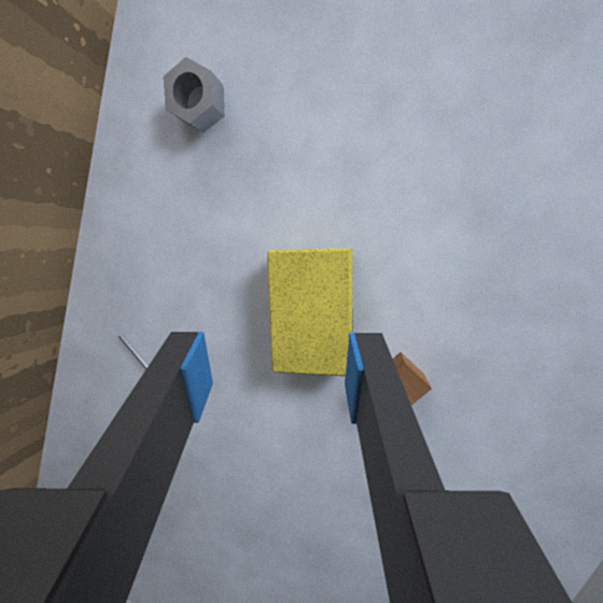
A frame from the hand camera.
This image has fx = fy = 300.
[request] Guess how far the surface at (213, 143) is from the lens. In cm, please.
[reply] 24.7
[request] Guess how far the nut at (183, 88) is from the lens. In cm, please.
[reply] 23.5
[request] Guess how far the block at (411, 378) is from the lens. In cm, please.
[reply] 22.1
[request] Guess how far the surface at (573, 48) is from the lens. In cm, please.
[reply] 19.4
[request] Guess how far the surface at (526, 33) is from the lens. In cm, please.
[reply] 19.7
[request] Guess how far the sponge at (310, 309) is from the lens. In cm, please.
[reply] 22.5
